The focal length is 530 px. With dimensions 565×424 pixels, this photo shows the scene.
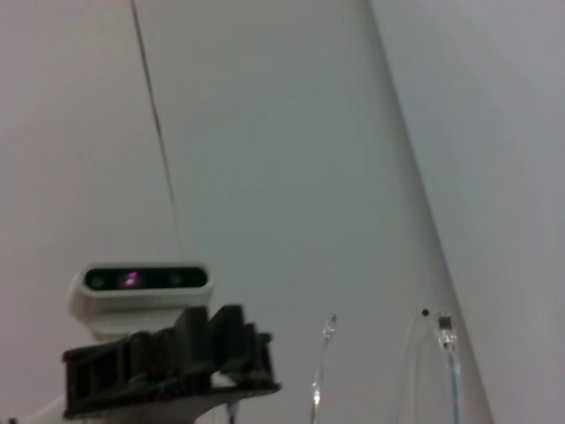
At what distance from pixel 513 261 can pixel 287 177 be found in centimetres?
30.4

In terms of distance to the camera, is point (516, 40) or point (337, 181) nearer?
point (516, 40)

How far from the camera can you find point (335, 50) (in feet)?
2.57

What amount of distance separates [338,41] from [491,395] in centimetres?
54.2

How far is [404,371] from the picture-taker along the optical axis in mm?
727

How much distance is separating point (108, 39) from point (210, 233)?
0.30m

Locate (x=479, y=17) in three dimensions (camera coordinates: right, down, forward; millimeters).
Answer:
(212, -218, 599)

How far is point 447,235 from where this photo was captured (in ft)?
2.44

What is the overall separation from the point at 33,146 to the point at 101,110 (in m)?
0.10

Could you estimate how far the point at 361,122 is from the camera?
2.533 feet

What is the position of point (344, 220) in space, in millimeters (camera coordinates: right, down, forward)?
(78, 10, 742)

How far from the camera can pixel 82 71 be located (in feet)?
2.33

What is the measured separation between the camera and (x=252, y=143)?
0.73m

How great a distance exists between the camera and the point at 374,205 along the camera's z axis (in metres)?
0.75

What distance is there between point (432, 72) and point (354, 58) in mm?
136

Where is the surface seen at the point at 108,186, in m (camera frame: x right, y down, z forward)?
(-0.232, -0.034, 0.692)

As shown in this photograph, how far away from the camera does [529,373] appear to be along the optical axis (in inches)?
25.74

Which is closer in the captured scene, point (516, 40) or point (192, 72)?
point (516, 40)

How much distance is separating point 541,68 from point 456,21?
0.445 feet

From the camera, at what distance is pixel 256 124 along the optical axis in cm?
73.9
